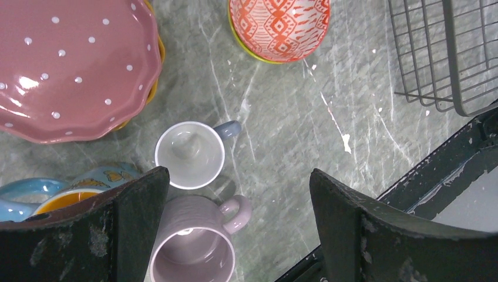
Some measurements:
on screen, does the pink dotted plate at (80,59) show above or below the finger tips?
above

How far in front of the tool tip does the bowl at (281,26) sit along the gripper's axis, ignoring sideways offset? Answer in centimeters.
24.1

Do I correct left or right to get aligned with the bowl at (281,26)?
right

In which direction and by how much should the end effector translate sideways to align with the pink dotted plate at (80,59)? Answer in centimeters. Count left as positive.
+17.3

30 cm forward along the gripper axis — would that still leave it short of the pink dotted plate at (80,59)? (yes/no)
no

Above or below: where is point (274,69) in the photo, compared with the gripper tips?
above

